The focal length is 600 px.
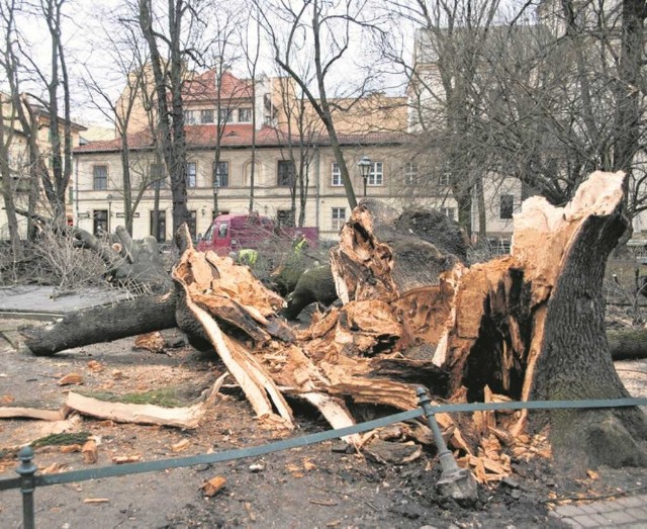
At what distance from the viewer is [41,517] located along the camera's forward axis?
2807 millimetres

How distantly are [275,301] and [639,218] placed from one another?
59.3ft

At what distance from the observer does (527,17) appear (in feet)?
47.0

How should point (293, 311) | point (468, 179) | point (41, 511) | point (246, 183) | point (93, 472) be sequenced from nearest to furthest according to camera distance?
point (93, 472) → point (41, 511) → point (293, 311) → point (468, 179) → point (246, 183)

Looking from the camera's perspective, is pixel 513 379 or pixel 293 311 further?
pixel 293 311

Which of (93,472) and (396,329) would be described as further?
(396,329)

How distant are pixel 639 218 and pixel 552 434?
19.4 m

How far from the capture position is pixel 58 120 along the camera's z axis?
22.3 m

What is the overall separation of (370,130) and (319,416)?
57.1 feet

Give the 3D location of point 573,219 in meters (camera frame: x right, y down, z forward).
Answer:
(1.66, -0.30, 3.99)

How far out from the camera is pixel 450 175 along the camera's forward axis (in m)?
14.8

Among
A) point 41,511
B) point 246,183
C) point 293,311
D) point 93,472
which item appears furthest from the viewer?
point 246,183

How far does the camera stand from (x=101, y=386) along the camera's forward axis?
555cm

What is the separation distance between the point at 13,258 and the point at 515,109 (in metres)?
11.1

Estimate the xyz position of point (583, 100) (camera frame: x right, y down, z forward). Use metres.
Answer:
(4.99, -3.14, 11.52)

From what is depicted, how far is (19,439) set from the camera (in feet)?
12.9

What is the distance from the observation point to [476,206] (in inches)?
703

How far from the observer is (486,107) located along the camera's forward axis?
42.5 ft

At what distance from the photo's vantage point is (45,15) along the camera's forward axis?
2055cm

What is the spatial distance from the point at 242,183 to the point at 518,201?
28.2 metres

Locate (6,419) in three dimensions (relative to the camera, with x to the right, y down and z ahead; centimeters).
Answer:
(-232, 113, 441)

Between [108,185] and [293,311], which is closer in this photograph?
[293,311]

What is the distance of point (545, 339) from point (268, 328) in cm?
261
